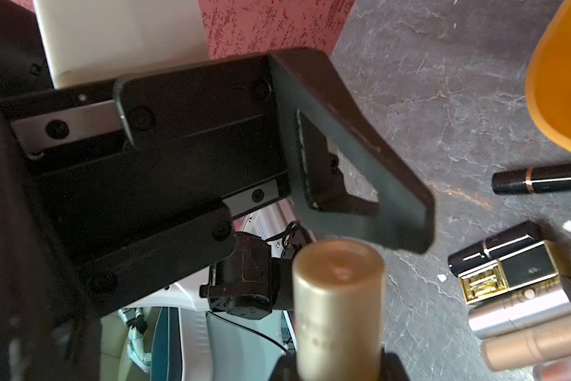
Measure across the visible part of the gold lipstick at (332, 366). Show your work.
Real span ~ 1.9 cm
Edges: (296, 366), (380, 366)
Apparent span = 380 - 296 = 84 px
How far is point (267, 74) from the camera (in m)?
0.129
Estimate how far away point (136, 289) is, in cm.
12.0
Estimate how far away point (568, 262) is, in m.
0.246
